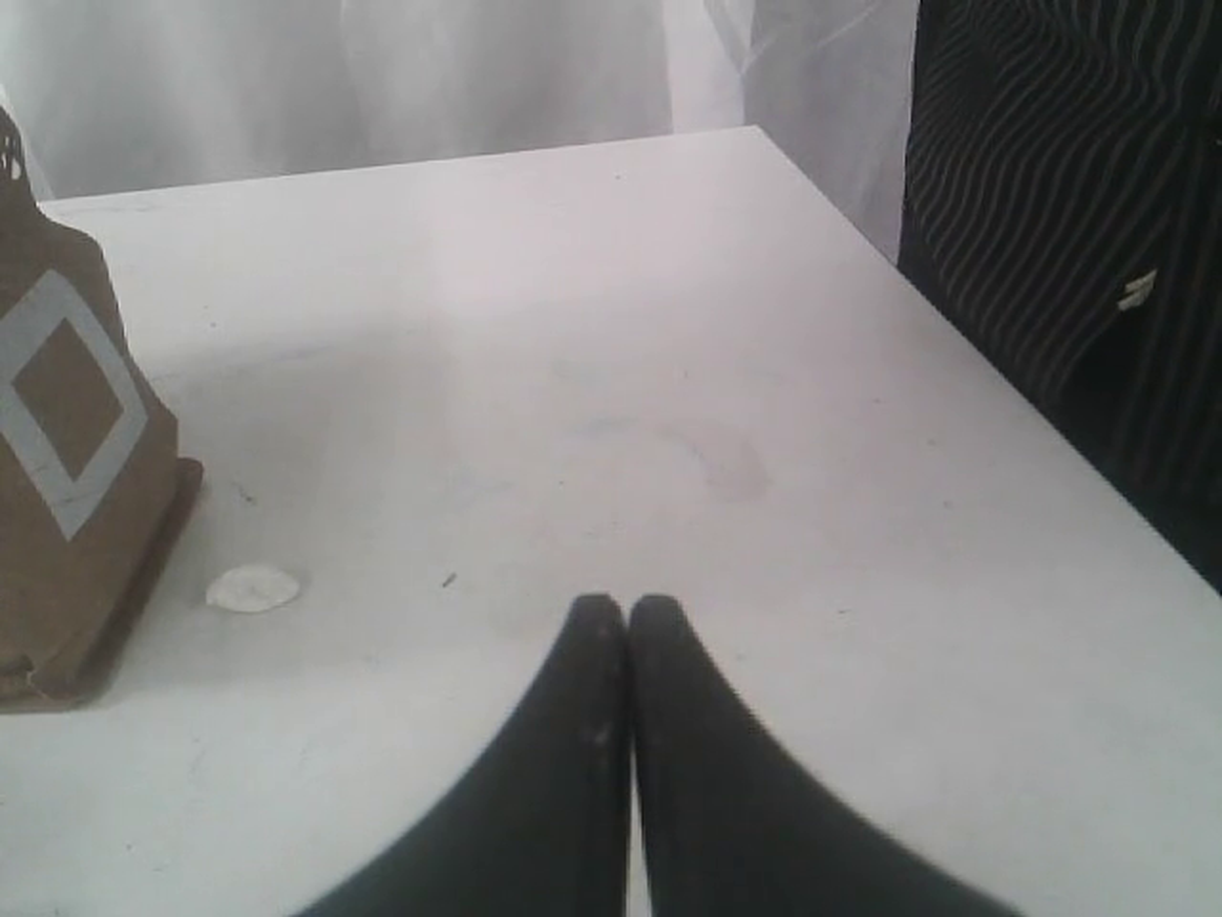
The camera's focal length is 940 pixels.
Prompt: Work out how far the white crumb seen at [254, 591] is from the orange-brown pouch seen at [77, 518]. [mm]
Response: Straight line: 66 millimeters.

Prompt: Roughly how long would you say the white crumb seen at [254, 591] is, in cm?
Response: close to 3.5 centimeters

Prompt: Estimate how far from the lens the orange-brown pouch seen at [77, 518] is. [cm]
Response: It's roughly 31.1 centimeters from the lens.

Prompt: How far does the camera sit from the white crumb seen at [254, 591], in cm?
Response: Close to 35.0 centimeters.

